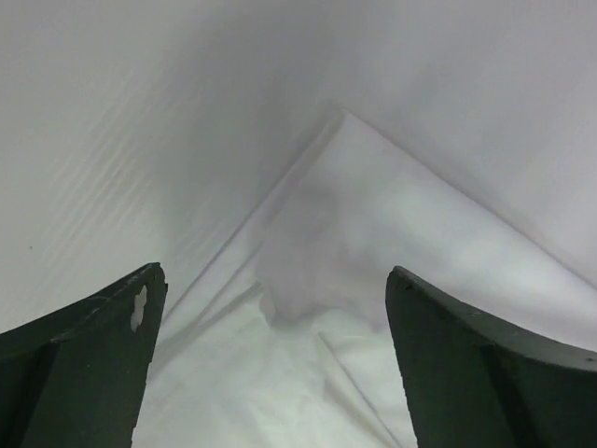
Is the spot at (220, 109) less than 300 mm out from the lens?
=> yes
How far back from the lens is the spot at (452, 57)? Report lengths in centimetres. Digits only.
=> 18.7
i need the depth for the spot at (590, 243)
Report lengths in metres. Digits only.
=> 0.216
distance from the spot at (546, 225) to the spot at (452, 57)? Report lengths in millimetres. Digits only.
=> 97
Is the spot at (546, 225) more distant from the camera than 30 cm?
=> no
